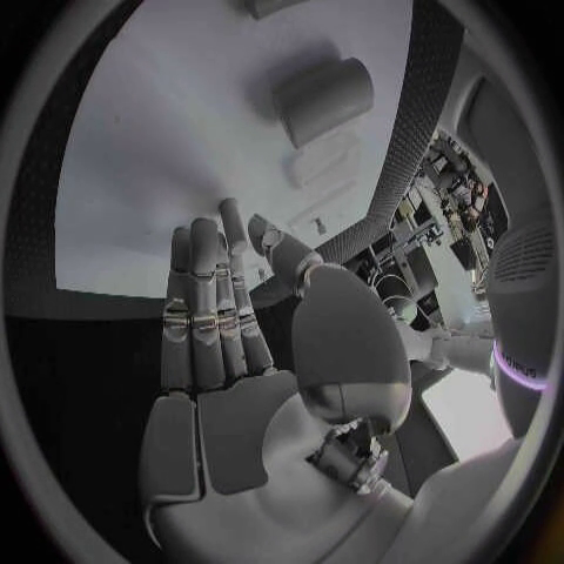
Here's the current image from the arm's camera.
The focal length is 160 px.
* **closer one (point (276, 163), point (333, 241)):** point (276, 163)
* **distance from camera to point (242, 248):** 11.5 cm
* **viewer distance to point (166, 253):** 14.9 cm
* **distance from point (276, 163) to point (166, 253):** 13.8 cm
* **dist point (196, 172) to point (242, 248):** 6.0 cm
* **distance between point (232, 173) and point (274, 220):** 8.8 cm
* **depth of point (232, 173):** 11.4 cm
* **distance camera to point (196, 172):** 9.8 cm
